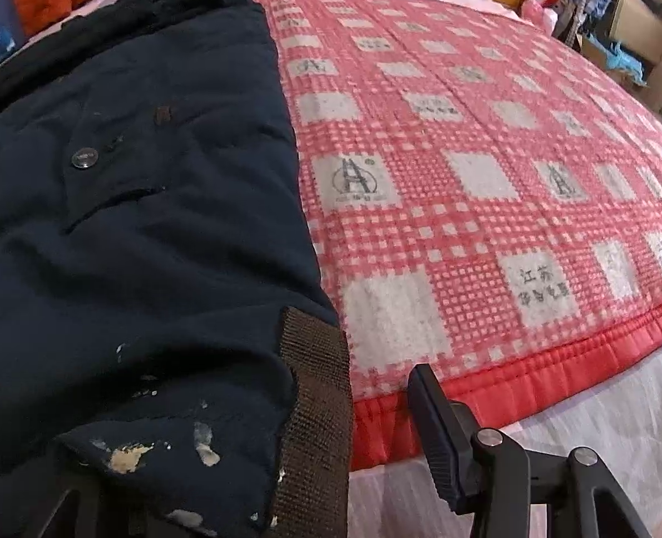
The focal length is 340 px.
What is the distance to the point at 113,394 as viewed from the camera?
0.300 feet

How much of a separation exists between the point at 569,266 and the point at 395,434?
135 millimetres

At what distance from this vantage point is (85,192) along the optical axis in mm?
150

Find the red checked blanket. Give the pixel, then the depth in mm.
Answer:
(489,174), 193 mm

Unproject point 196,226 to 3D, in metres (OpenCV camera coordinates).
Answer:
(-0.056, -0.018, 0.136)

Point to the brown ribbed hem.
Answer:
(316, 441)

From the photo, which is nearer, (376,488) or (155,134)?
(376,488)

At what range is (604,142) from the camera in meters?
0.250

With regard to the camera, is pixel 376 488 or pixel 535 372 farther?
pixel 535 372

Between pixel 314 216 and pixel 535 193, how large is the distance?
0.142m

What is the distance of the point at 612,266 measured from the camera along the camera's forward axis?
0.163 metres

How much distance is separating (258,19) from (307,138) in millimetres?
226

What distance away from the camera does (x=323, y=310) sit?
0.418 ft

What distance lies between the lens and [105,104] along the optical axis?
200 mm

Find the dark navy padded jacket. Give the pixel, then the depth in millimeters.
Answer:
[99, 218], 138 millimeters

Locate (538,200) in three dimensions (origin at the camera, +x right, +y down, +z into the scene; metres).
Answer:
(0.130, -0.045, 0.186)

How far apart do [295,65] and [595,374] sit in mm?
315

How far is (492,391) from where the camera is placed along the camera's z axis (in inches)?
4.92

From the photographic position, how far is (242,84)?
0.670 ft

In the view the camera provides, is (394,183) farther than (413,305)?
Yes
